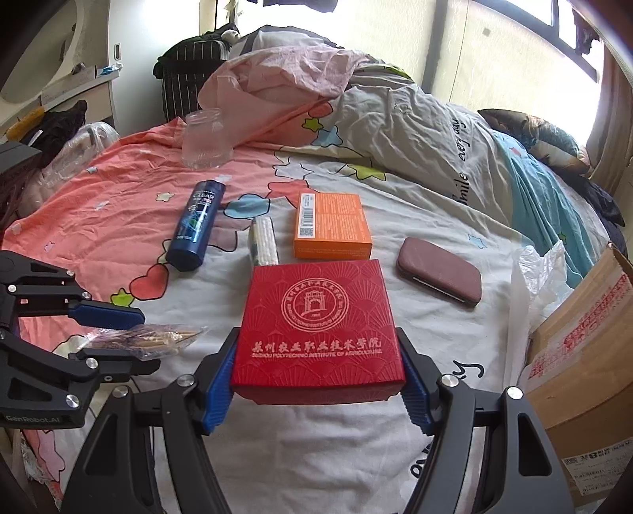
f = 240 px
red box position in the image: (x=321, y=324)
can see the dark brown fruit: No
